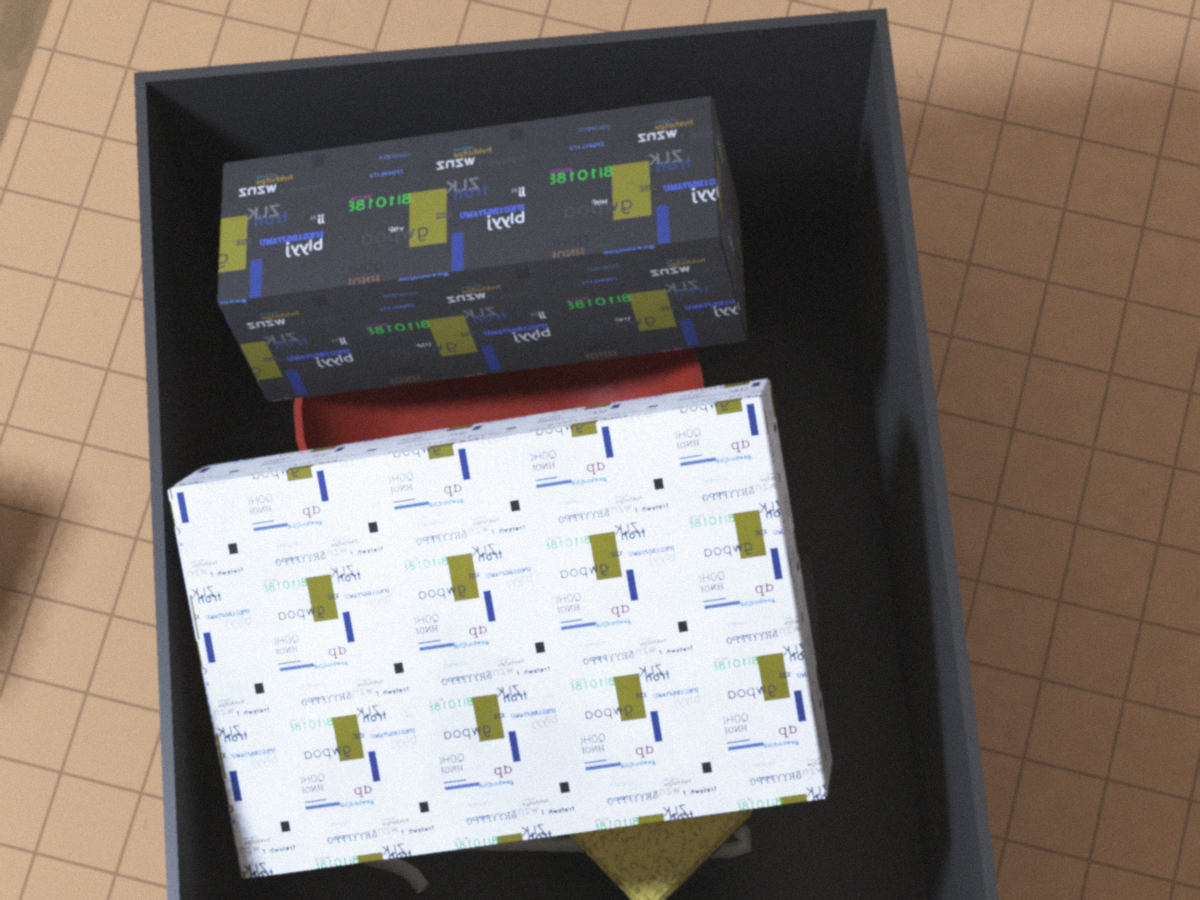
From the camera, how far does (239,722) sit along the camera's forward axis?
1.21 meters

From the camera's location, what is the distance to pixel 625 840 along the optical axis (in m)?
1.28

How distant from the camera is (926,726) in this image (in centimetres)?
130.9

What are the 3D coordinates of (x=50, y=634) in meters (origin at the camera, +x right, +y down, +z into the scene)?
(-0.245, 0.082, 1.421)

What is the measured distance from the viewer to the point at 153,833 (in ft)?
4.56

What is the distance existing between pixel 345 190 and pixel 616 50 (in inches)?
4.88

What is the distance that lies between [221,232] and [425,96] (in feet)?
0.36

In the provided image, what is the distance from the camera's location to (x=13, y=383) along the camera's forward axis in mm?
1460

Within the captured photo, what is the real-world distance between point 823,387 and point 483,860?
0.868 ft

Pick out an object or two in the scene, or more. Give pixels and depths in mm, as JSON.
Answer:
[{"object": "box", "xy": [483, 250], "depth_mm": 1217}]

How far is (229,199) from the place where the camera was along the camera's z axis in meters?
1.25

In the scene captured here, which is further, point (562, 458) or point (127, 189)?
point (127, 189)

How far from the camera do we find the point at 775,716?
3.876 feet

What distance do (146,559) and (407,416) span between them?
175 mm

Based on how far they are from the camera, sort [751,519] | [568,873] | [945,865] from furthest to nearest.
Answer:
[568,873], [945,865], [751,519]

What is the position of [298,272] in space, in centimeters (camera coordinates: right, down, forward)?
(-11.6, -6.8, 122.7)

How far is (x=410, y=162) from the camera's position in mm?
1246

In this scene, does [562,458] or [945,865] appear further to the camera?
[945,865]
